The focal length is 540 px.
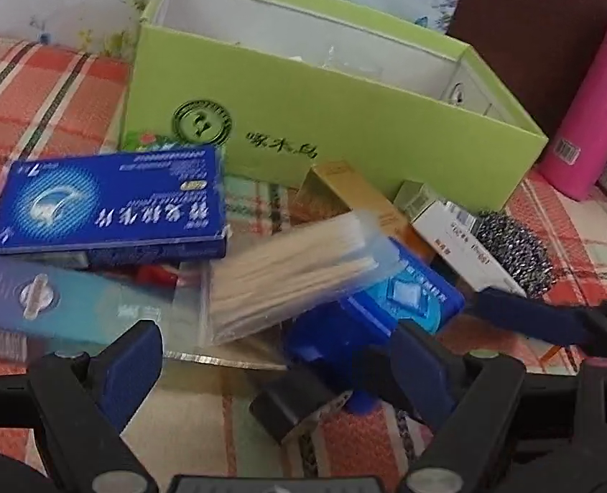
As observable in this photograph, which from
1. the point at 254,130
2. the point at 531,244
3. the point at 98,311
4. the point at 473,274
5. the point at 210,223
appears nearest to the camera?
the point at 98,311

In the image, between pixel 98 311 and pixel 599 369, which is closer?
pixel 599 369

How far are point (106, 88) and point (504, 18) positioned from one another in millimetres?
361

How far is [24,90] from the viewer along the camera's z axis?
32.2 centimetres

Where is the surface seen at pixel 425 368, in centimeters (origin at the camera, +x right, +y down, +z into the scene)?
(2.9, 2.9, 12.2)

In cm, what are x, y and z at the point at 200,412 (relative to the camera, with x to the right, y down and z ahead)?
(-4.2, 7.0, 21.3)

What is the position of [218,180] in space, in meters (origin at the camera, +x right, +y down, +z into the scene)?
(-0.039, -0.030, 0.245)

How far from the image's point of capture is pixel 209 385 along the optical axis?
0.219 meters

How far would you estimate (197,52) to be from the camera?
27.0cm

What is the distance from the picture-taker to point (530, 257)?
337 millimetres

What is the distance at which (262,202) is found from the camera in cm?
32.7

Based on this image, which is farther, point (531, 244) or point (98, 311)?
point (531, 244)

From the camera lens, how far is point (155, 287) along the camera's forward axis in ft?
0.738

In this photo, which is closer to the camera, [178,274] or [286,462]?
[286,462]

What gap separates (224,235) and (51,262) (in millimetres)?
79

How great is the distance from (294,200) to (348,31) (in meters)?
0.181

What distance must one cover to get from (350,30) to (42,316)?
0.348 m

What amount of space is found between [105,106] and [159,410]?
0.737 ft

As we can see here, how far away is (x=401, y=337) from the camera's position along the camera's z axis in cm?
14.1

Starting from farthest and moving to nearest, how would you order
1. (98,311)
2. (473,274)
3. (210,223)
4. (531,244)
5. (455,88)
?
1. (455,88)
2. (531,244)
3. (473,274)
4. (210,223)
5. (98,311)

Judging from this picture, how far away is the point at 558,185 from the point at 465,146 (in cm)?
22.6

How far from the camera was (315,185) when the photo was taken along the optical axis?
0.996 feet

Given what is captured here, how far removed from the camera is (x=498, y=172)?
1.164ft
